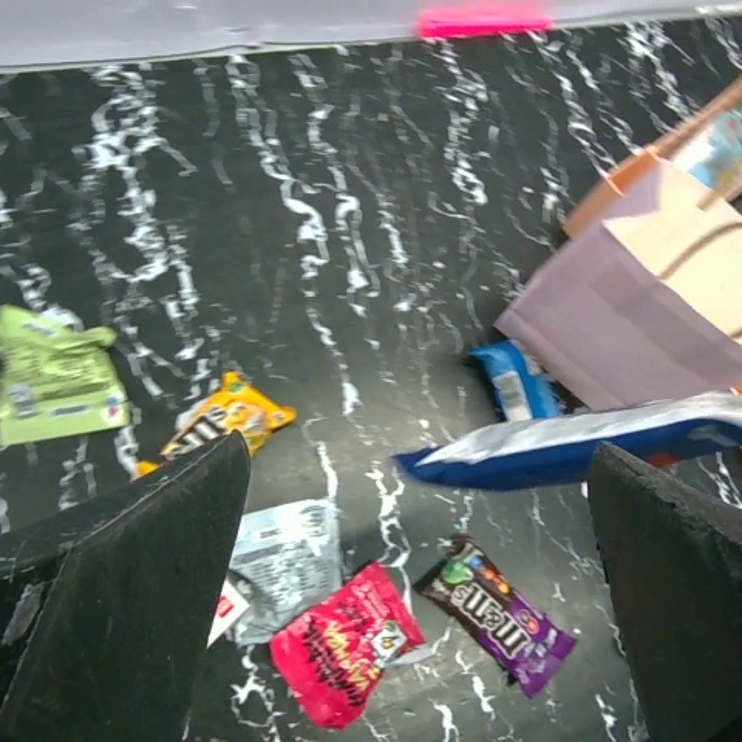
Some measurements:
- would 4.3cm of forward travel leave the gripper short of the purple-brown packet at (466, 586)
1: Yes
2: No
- 1
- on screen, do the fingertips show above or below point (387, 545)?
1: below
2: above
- 2
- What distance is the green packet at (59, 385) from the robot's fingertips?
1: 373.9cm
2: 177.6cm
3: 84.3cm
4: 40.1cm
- 4
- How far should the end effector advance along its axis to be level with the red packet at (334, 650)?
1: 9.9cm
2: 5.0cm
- 2
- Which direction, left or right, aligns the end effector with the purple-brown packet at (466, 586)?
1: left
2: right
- 2
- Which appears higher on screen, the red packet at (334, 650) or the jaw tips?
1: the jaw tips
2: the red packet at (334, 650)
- 1
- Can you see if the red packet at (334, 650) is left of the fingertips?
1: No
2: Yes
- 2
